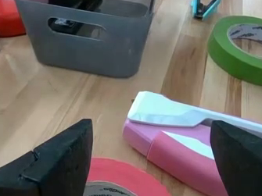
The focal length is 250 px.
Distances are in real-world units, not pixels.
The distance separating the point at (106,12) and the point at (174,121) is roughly 0.24 m.
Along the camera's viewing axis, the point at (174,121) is 0.21 m out.
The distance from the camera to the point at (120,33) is 0.23 m.
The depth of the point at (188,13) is 0.41 m.
